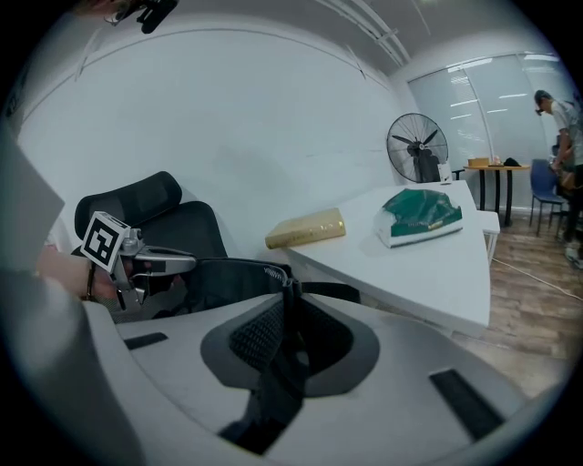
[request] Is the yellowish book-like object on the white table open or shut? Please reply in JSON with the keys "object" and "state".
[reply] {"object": "yellowish book-like object", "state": "shut"}
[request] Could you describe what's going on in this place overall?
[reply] This looks like an office or workroom with pale walls, seen through a wide fisheye lens. A white table holds a couple of items, with a black office chair beside it and a large fan behind. A hand with a gripper device bearing a black-and-white marker reaches in from the left, and someone is standing at the far right.
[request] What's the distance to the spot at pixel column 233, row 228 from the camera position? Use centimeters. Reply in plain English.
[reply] 55.5 cm or so.
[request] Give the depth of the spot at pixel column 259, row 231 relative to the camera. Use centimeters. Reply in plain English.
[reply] Depth: 61.3 cm.
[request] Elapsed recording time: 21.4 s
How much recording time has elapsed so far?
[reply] 21.4 s
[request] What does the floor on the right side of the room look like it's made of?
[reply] Wood or wood-look planks
